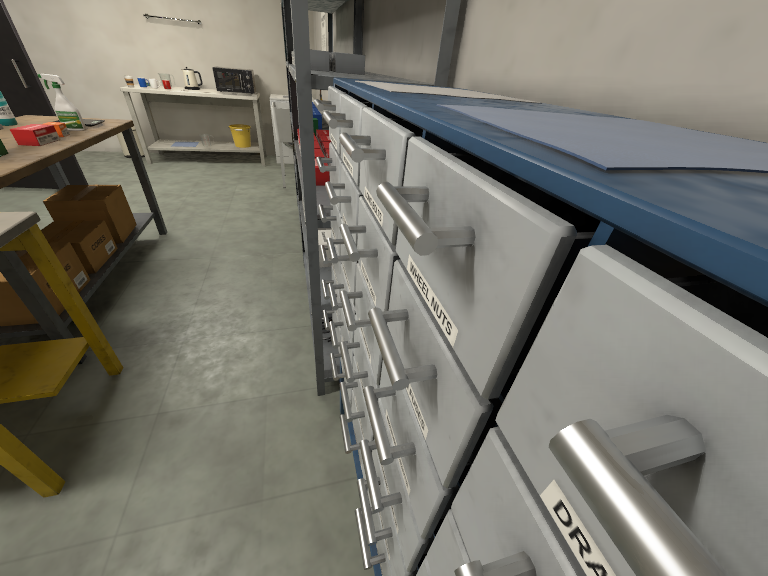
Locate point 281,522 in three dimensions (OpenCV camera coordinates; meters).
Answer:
(-0.354, 0.810, 1.076)

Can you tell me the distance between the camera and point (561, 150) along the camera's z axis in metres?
0.158

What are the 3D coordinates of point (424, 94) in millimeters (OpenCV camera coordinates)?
(61, -291, 468)

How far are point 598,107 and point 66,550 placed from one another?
1779 millimetres

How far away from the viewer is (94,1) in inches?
142.49

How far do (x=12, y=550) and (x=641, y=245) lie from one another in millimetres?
1718

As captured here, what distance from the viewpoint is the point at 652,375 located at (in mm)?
90

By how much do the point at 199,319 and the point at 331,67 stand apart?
1518 millimetres

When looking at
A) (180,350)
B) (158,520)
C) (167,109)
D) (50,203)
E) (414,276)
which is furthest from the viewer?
(167,109)

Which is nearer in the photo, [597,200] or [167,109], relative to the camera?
[597,200]

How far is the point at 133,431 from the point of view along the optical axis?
1.286m

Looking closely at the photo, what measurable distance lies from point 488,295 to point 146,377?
184.2 centimetres

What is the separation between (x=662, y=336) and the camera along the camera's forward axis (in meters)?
0.087

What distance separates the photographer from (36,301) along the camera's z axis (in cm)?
130.3

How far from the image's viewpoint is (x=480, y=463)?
0.189 meters

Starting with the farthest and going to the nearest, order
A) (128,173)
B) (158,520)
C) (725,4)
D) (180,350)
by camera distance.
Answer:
(128,173), (180,350), (158,520), (725,4)

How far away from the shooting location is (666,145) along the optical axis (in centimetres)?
20.3

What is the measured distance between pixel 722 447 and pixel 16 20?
632.1 cm

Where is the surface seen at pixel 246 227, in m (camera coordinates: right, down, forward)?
(-1.269, -0.558, 2.872)

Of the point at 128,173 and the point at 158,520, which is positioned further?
the point at 128,173

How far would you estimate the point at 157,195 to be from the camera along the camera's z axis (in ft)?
10.855

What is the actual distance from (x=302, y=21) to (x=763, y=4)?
75.6cm
